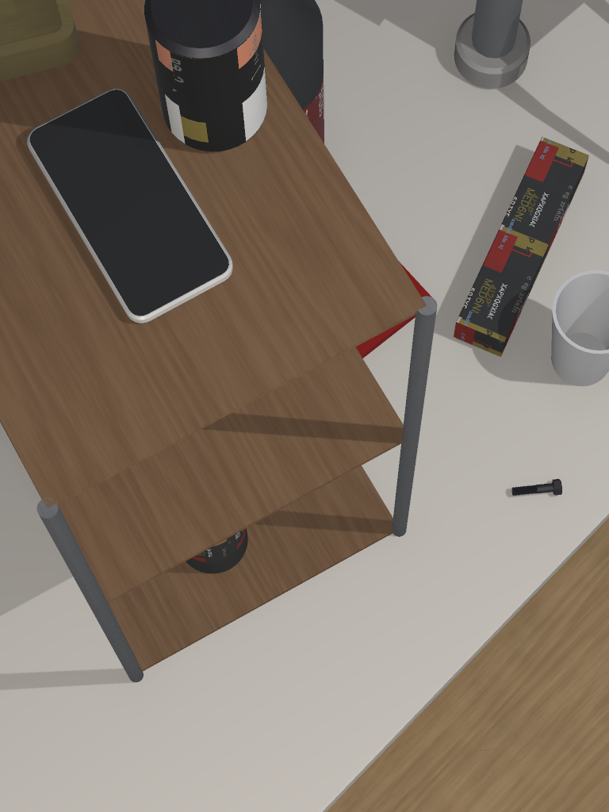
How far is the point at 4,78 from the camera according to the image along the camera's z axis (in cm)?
116.2

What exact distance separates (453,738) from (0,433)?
1.056 meters

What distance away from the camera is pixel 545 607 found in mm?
2526

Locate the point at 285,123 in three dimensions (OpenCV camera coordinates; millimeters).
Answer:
(-12, -177, 1151)

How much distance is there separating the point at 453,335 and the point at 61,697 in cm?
46.8

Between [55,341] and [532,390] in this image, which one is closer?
[55,341]

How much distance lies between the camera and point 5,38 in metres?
1.171

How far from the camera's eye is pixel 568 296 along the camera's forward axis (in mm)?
1567

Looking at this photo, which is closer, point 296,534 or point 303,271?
point 303,271

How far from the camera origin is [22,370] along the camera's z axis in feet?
3.606

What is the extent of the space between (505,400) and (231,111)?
1.958ft

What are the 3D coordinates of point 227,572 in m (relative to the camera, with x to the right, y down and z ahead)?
(-0.065, 0.142, 1.572)

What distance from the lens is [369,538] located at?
5.182 feet

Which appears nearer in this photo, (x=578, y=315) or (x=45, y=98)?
(x=45, y=98)

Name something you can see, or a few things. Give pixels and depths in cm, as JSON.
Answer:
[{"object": "box", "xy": [520, 247], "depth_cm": 163.1}, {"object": "can", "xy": [208, 69], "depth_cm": 104.5}]

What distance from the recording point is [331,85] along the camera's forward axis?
5.680 feet

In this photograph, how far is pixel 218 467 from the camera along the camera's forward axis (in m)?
1.340
